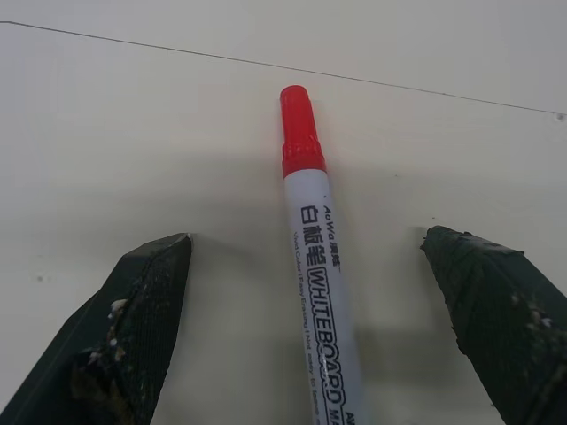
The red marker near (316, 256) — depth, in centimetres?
It's 9.5 centimetres away.

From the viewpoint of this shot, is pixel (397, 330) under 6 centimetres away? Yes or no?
no

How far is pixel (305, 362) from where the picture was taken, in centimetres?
9.6 centimetres from the camera.

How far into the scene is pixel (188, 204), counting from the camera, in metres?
Pixel (188, 204) sits about 0.109 metres away.

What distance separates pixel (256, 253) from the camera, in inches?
I'd estimate 4.1 inches.

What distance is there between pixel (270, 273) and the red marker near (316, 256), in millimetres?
It comes to 17 millimetres.

